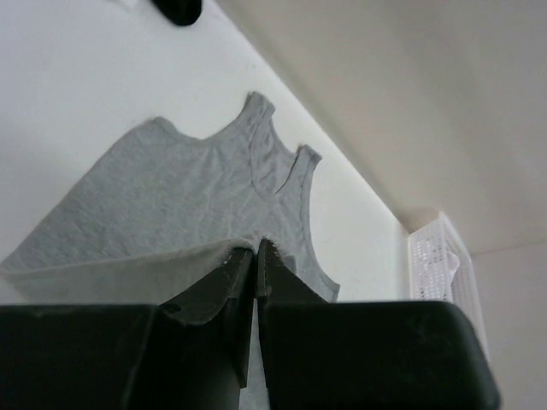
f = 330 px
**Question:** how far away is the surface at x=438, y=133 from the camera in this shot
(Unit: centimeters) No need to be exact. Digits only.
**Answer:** 72

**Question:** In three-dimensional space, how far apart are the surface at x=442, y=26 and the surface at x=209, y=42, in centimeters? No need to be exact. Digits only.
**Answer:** 39

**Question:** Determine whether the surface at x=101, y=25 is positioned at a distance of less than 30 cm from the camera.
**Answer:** no

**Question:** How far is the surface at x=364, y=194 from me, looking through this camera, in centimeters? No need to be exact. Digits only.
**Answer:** 81

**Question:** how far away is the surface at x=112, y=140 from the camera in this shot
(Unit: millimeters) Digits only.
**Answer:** 366

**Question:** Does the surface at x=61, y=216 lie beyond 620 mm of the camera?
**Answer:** no

